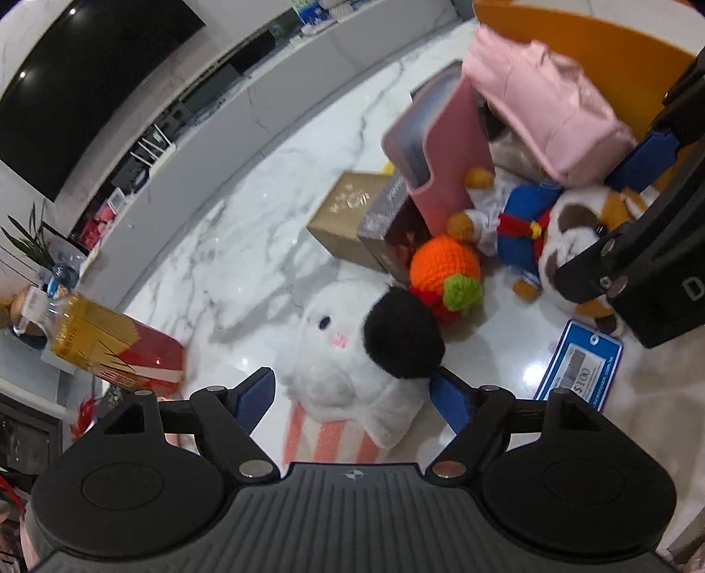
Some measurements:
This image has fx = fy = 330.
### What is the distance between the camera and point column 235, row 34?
It's 122 cm away.

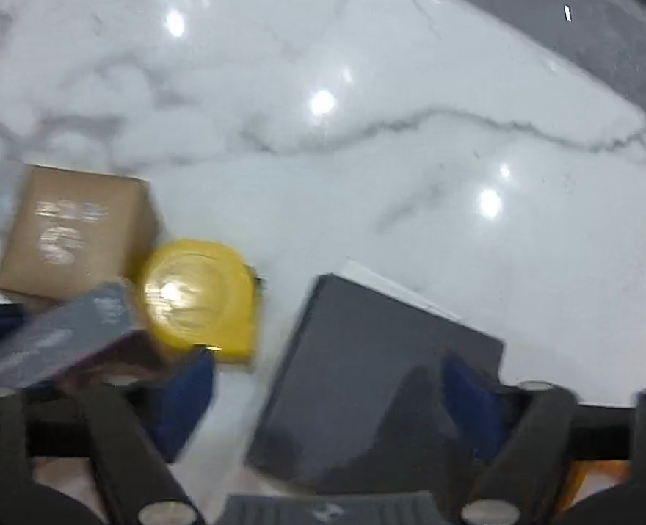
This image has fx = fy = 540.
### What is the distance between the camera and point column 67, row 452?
It's 8 cm away.

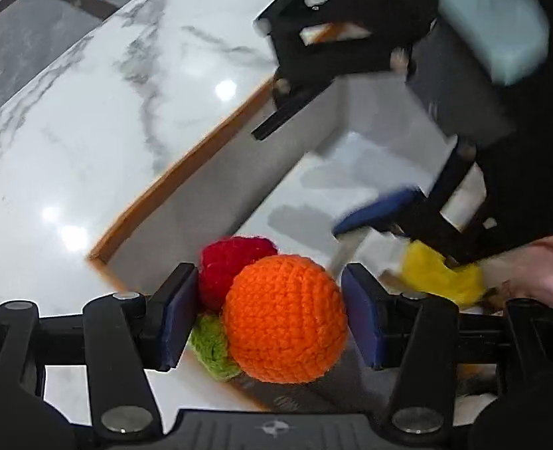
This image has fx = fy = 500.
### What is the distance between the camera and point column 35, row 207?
It's 36 cm away.

